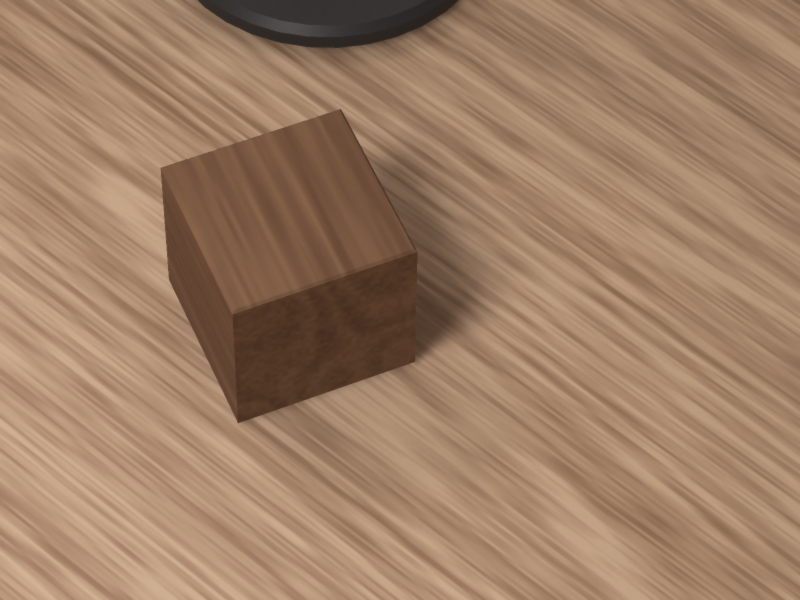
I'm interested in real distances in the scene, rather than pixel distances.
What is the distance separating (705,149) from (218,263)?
0.139 meters

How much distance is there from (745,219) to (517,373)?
7.1cm

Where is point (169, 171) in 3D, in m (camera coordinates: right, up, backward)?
(-0.051, 0.029, -0.767)

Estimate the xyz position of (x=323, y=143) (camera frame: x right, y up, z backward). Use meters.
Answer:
(-0.017, 0.035, -0.772)

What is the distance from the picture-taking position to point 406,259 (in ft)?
2.482

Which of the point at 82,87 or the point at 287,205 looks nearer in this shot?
the point at 287,205

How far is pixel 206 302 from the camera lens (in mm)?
769

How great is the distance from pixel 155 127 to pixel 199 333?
0.216 ft

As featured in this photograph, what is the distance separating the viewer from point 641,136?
830mm

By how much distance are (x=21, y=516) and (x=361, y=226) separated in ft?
0.326

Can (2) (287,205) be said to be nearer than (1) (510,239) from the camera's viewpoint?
Yes

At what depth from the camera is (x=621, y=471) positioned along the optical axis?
0.774m

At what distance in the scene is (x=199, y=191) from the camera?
2.507 ft

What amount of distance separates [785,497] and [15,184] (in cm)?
19.7

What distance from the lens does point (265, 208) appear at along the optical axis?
0.762 meters

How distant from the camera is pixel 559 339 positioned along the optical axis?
0.795 meters

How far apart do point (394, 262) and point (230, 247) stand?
0.036 meters

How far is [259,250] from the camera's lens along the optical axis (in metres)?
0.755

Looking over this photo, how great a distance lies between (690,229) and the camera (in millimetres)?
814

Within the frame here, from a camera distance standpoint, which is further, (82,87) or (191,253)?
(82,87)

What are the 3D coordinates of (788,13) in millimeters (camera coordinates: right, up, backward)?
(96, 71, -853)
